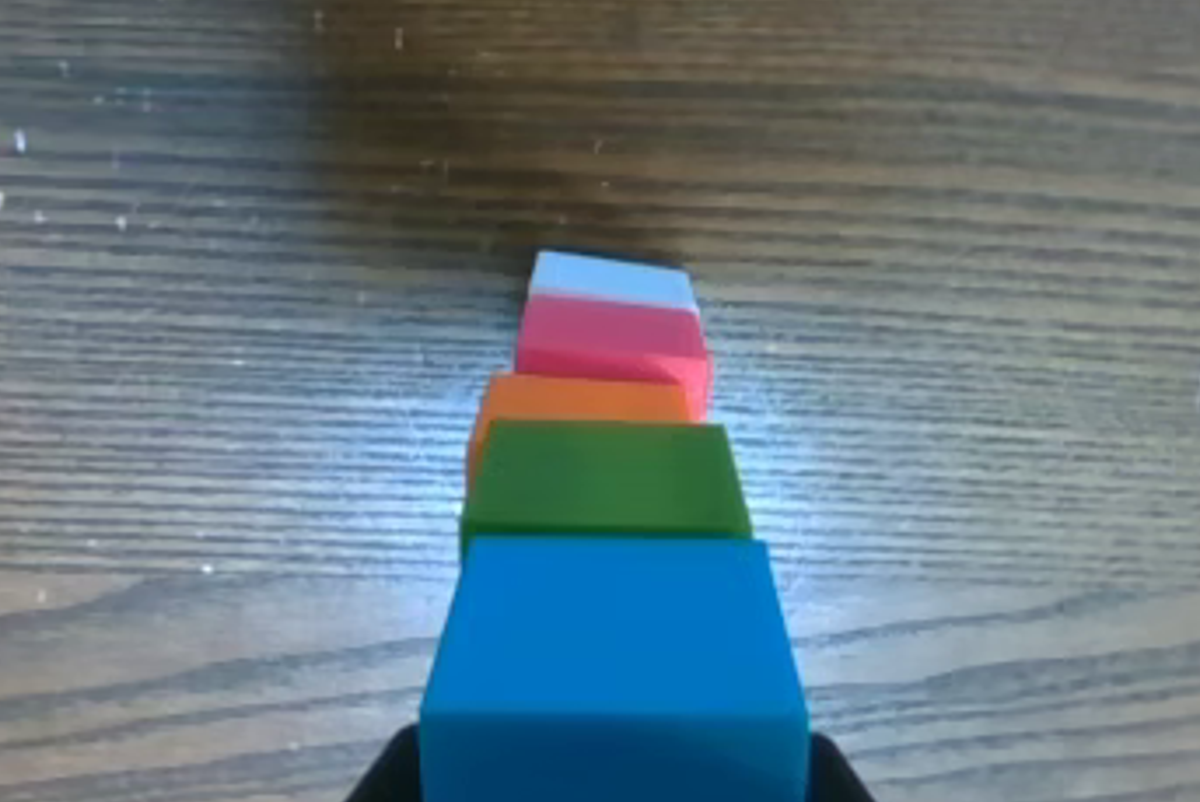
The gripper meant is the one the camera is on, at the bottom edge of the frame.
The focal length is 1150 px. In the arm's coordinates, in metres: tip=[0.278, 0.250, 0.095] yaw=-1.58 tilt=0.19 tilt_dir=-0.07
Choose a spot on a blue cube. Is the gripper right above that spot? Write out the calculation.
Blue cube: pixel (617, 723)
Where the gripper would land: (614, 798)
Offset right in the picture ≈ 0.000 m
Offset up in the picture ≈ 0.019 m
Picture right, in the arm's axes = (cos(yaw), sin(yaw)) = (cos(-1.58), sin(-1.58)) = (-0.009, -1.000)
Picture up, in the arm's axes = (-sin(yaw), cos(yaw)) = (1.000, -0.009)
Move = offset right × picture right + offset up × picture up = 0.000 × (-0.009, -1.000) + 0.019 × (1.000, -0.009) = (0.019, 0.000) m
Goal = tip + move = (0.278, 0.250) + (0.019, 0.000) = (0.297, 0.250) m
Length of the move = √(0.019² + 0.000²) = 0.019 m
Lined up (within 0.02 m)? 0.019 < 0.02, so yes
